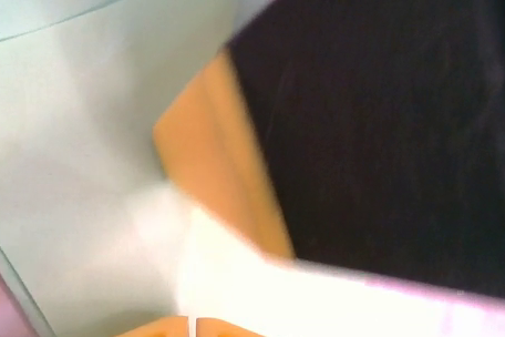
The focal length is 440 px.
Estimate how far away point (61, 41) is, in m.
0.09
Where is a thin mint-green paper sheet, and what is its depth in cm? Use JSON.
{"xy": [44, 114], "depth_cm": 8.7}
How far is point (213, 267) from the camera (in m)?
0.11
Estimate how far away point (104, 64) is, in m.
0.10
